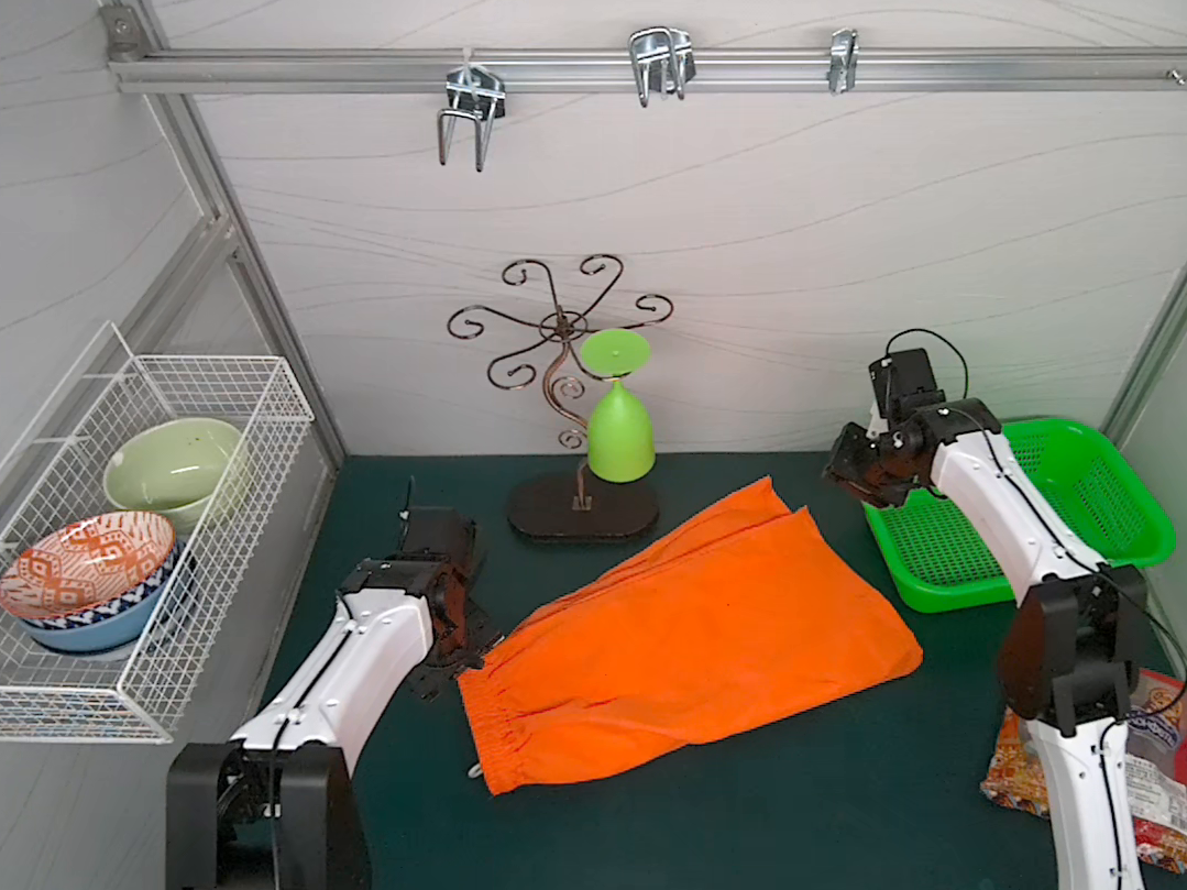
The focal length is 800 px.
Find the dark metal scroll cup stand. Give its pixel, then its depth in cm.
(583, 506), 115.0 cm
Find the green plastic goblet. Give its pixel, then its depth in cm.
(622, 447), 94.0 cm
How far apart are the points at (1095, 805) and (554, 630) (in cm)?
59.4
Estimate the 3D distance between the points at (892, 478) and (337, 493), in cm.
81.0
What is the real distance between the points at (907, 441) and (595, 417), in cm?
35.7
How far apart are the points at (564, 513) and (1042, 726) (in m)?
0.700
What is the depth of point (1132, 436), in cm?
121.0
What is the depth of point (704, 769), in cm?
89.4
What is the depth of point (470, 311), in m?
0.926
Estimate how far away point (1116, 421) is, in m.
1.198
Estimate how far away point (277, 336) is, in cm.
105.5
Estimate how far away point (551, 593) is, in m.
1.067
